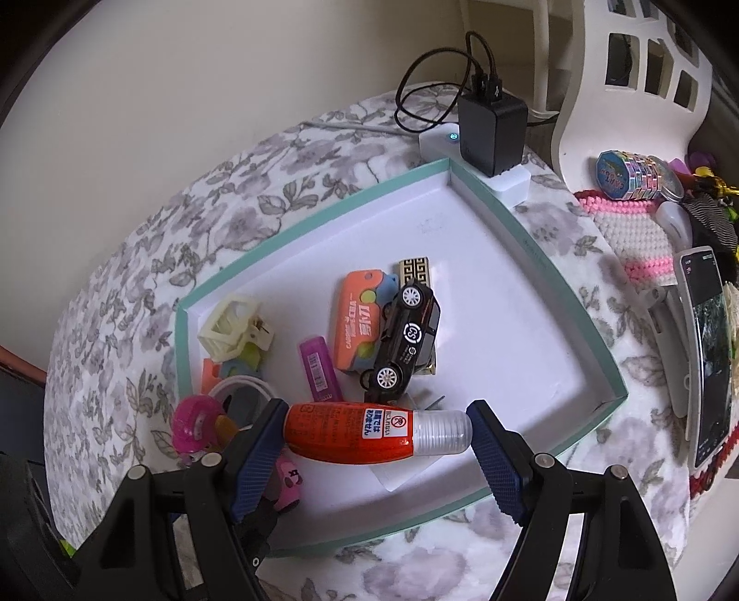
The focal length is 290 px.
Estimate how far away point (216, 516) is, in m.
0.050
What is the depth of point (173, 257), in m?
0.309
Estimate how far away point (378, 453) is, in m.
0.098
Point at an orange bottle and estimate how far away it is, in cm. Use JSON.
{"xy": [351, 435], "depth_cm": 9.9}
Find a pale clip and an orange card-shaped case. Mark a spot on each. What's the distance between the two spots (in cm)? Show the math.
Pale clip: at (231, 333), depth ≈ 18.9 cm
Orange card-shaped case: at (360, 323), depth ≈ 18.1 cm
Gap in the image plane ≈ 9.6 cm
Depth gap = 18.9 - 18.1 = 0.8 cm
Total distance = √(gap in the image plane² + depth gap²) = √(9.6² + 0.8²) = 9.6 cm
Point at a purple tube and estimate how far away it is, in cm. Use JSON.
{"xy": [319, 370], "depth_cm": 18.7}
